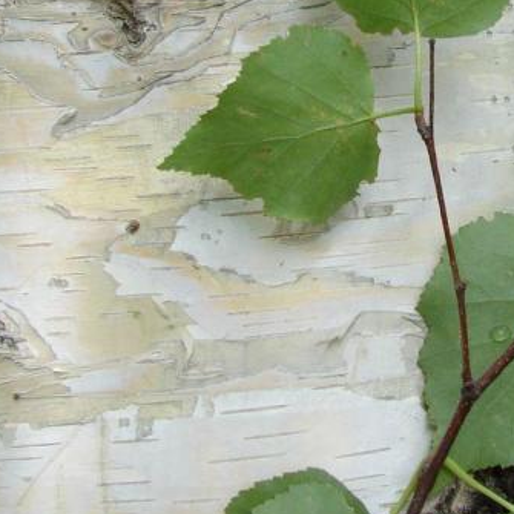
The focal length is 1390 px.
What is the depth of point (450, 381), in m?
0.285
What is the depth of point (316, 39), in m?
0.279
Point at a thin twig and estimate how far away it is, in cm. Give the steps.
Pixel: (442, 217)
Edge pixels: (430, 42), (467, 388)
Apparent size = √((467 − 430)² + (388 − 42)²) = 348 px
Real size ≈ 7.0 cm
Distance from the camera = focal length × real size / apparent size = 1390 × 7.0 / 348 = 28.0 cm
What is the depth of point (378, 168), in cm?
28.7
